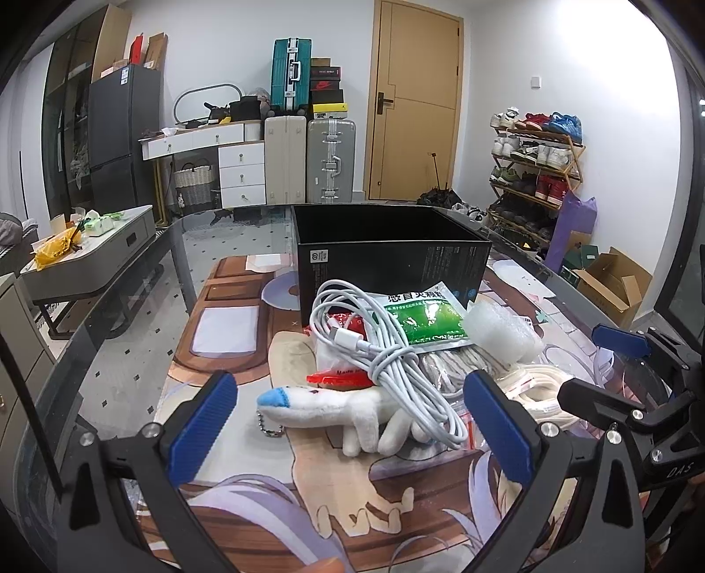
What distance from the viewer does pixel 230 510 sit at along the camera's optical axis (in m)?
0.094

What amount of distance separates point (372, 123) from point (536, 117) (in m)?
1.443

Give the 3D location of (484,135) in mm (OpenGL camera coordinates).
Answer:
(1220, 1442, -1964)

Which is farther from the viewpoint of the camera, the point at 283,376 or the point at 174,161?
the point at 174,161

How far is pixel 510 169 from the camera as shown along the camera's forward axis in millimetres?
1544

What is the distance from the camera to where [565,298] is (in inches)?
11.95

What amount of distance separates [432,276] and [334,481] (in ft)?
0.588

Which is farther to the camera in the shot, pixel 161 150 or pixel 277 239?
pixel 161 150

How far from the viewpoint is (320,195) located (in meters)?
1.912

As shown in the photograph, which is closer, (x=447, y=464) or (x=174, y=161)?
(x=447, y=464)

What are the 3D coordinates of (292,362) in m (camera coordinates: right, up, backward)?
(-0.043, -0.051, -0.191)

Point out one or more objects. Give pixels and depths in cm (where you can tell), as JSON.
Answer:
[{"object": "open black box", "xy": [392, 260], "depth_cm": 21.1}, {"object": "white plush toy", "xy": [335, 408], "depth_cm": 13.1}, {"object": "green medicine sachet", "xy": [423, 320], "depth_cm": 18.9}, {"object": "low side table", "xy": [88, 251]}, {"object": "shoe rack", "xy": [538, 163], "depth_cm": 118.8}, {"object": "coiled white cable", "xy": [388, 353]}]

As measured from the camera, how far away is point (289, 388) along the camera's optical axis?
0.130 metres

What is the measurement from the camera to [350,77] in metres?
1.816

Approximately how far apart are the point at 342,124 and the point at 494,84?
4.822 ft

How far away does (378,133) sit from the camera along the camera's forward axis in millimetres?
2164

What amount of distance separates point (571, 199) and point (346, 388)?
156.1cm

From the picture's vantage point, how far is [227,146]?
62.43 inches
